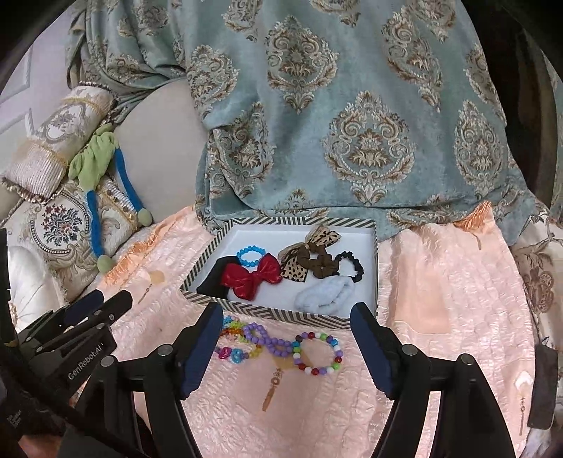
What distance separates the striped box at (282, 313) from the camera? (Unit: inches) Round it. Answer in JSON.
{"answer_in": 12}
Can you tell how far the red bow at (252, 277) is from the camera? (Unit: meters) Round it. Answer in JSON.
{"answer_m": 0.37}
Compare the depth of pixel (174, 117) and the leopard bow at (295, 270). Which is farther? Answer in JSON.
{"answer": "pixel (174, 117)"}
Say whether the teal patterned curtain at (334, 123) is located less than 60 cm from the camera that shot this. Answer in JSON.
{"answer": true}
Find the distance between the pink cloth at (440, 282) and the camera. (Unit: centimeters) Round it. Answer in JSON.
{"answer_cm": 30}
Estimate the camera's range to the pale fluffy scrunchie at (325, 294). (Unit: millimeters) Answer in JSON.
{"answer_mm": 290}
